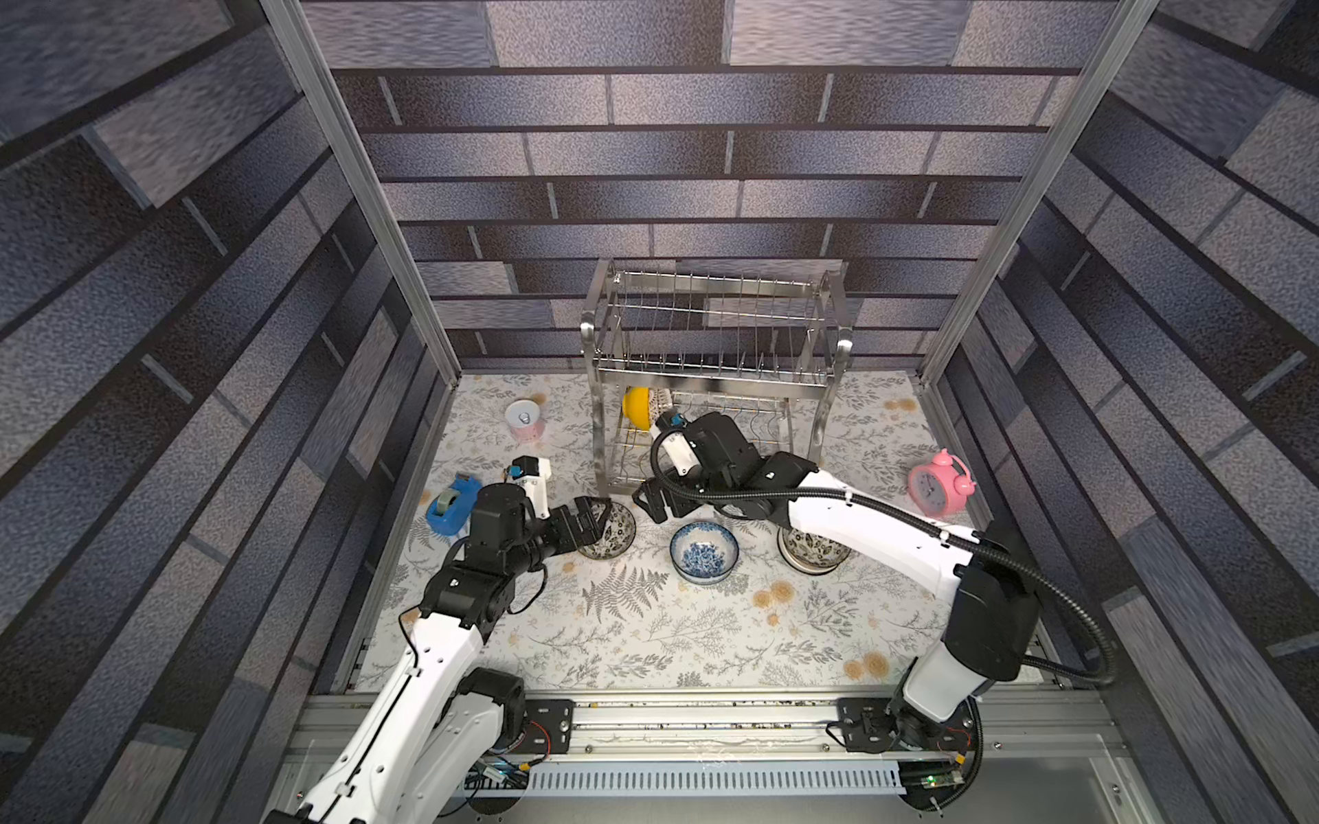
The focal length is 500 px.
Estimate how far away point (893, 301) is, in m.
1.133
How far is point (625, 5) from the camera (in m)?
0.725
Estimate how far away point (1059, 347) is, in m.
0.856
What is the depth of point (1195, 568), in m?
0.638
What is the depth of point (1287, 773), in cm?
54.7
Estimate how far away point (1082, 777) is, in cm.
73.2
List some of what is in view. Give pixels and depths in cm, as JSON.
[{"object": "blue white patterned bowl", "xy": [702, 553], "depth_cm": 90.5}, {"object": "pink white cup", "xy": [523, 417], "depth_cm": 106.8}, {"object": "pink alarm clock", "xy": [941, 487], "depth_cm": 92.0}, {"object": "aluminium front rail", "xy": [616, 728], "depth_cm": 77.2}]
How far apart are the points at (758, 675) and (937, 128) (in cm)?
96.2
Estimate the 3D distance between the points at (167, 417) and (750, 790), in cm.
87.0
